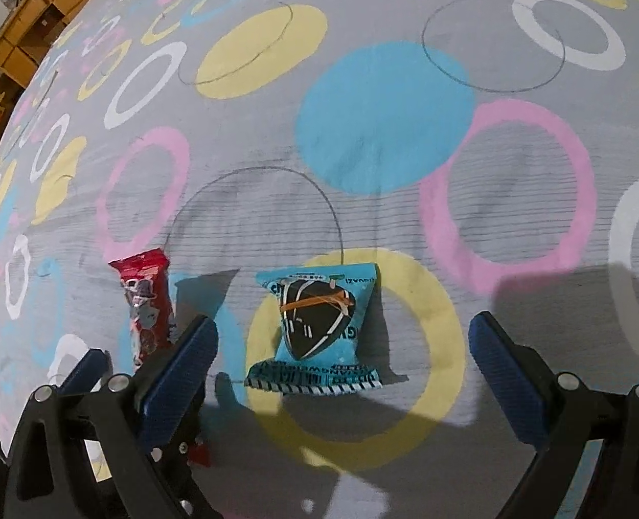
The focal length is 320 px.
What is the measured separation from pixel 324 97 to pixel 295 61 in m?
0.04

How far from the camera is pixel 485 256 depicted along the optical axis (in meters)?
0.13

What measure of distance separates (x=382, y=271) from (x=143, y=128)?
0.726 ft

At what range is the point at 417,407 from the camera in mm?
121

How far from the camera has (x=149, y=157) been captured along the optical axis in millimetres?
202

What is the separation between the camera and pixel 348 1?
188 mm

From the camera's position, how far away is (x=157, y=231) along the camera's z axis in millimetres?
180

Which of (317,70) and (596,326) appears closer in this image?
(596,326)

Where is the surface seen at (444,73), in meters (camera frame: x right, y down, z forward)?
(0.072, -0.108, 0.150)

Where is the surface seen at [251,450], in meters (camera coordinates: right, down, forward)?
(-0.036, 0.097, 0.136)

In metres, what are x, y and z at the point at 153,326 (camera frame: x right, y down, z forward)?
(-0.077, 0.033, 0.130)

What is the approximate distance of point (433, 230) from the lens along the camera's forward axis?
135 millimetres

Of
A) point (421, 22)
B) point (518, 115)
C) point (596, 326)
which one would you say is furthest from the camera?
point (421, 22)

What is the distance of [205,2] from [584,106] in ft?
1.28

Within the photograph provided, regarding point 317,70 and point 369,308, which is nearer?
point 369,308

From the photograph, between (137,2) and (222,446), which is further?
(137,2)

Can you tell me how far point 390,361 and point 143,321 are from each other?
11.1 centimetres

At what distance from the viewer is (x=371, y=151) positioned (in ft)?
0.50

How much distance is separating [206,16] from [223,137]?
0.646ft

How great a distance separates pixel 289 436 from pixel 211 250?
0.10m

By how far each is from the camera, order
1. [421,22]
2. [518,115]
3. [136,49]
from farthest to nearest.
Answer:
1. [136,49]
2. [421,22]
3. [518,115]

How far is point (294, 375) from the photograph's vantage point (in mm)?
117

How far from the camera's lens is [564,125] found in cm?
12.3
